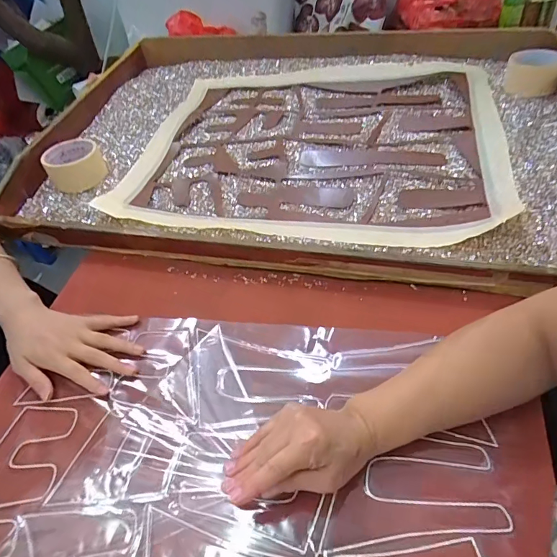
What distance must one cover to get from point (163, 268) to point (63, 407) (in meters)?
0.223

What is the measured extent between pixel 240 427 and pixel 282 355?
94mm

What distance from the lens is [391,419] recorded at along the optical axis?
375mm

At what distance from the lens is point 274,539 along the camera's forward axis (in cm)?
36.3

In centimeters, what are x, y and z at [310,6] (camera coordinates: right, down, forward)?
(9.9, -84.2, 129.0)

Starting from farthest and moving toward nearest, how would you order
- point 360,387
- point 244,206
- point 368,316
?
point 244,206
point 368,316
point 360,387

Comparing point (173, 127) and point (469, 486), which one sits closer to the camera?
point (469, 486)

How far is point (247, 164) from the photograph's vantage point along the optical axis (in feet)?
2.313

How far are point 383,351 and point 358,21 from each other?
0.982 m

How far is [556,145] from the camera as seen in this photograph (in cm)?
63.0

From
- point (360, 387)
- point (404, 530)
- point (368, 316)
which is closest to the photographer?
point (404, 530)

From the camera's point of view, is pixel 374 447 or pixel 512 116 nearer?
pixel 374 447

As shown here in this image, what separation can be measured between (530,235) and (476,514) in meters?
0.345

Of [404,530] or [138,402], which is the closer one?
[404,530]

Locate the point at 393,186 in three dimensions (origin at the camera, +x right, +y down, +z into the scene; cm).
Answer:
(17.4, -14.0, 63.2)

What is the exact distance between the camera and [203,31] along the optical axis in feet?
3.427

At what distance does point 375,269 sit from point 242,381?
0.212m

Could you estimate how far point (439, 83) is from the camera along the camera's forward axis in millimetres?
781

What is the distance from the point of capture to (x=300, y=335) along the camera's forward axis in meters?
0.500

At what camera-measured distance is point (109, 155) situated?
78.6 cm

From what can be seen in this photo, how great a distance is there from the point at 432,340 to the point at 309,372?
5.69 inches

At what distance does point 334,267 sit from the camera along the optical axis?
533 millimetres

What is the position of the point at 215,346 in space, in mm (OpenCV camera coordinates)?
(-75, 81, 494)
